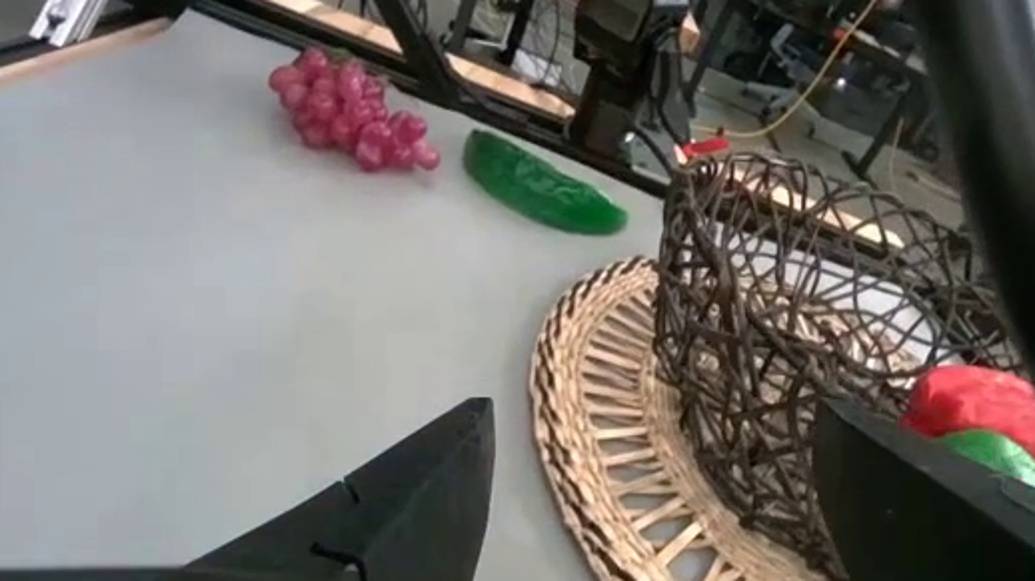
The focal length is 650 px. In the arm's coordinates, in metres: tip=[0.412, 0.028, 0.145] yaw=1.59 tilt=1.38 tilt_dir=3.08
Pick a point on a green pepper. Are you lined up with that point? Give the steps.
Green pepper: at (550, 196)
Where the gripper would land, going straight down: below the picture
Offset right in the picture ≈ -0.009 m
Offset up in the picture ≈ 0.352 m
Picture right, in the arm's axes = (cos(yaw), sin(yaw)) = (cos(1.59), sin(1.59)) = (-0.019, 1.000)
Picture up, in the arm's axes = (-sin(yaw), cos(yaw)) = (-1.000, -0.019)
Move = offset right × picture right + offset up × picture up = -0.009 × (-0.019, 1.000) + 0.352 × (-1.000, -0.019) = (-0.352, -0.016) m
Goal = tip + move = (0.412, 0.028) + (-0.352, -0.016) = (0.060, 0.012) m
Length of the move = √((-0.352)² + (-0.016)²) = 0.352 m
Lined up (within 0.02 m)? 0.352 ≥ 0.02, so no
